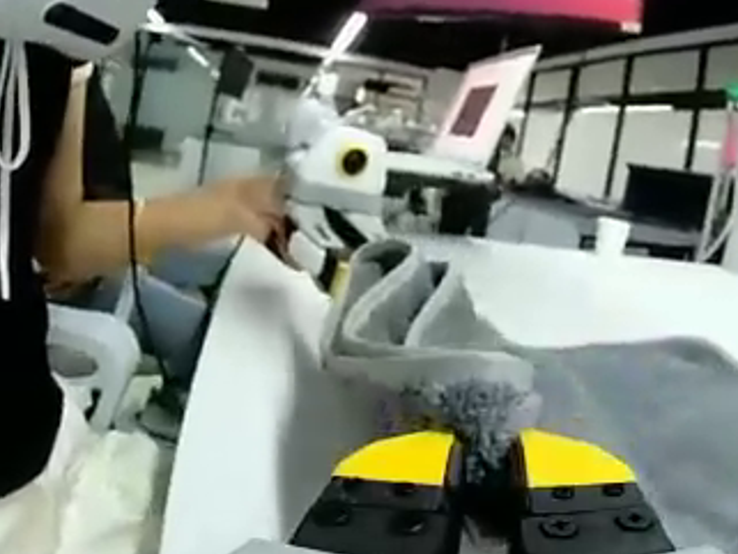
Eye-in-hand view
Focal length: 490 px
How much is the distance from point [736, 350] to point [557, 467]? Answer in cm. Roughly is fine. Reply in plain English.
As the crow flies, point [736, 350] to point [557, 467] is 48 cm.
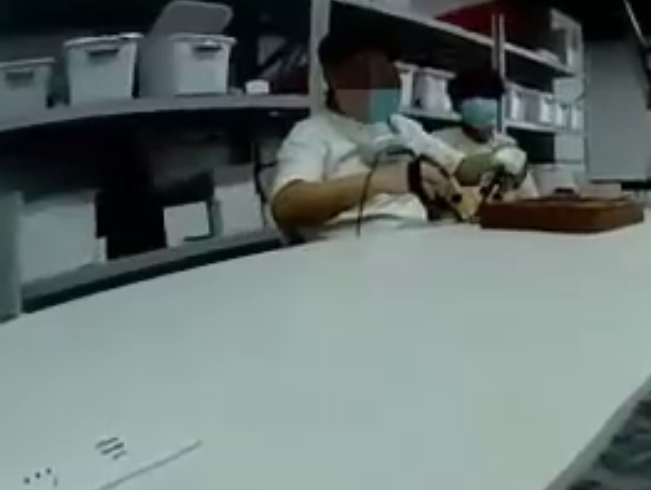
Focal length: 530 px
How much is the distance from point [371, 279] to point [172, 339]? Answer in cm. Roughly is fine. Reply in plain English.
As the crow flies, point [371, 279] to point [172, 339] is 24 cm.
